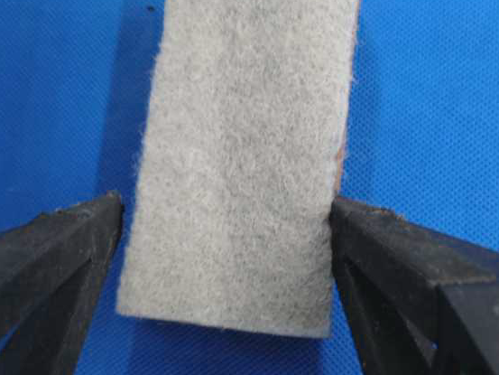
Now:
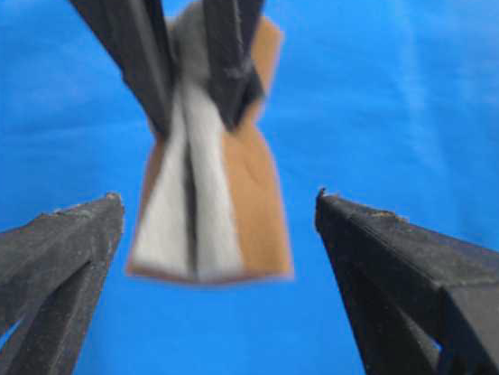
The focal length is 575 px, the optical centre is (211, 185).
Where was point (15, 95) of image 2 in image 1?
out of view
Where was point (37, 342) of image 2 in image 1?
on the gripper
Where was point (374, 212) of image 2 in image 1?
on the gripper
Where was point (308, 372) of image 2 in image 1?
out of view
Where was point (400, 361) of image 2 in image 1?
on the gripper
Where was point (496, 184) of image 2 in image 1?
out of view
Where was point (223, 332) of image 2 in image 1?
out of view
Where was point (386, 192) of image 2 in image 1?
out of view
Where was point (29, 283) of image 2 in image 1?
on the gripper
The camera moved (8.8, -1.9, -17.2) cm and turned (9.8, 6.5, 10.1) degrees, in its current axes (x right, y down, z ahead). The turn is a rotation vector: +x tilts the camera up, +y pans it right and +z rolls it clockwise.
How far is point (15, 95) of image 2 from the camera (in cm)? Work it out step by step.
In image 1: out of view, so can't triangulate
Depth ≈ 38.1 cm
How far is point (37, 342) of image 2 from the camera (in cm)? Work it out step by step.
In image 1: it moves with the camera, so can't triangulate
Depth ≈ 12.8 cm
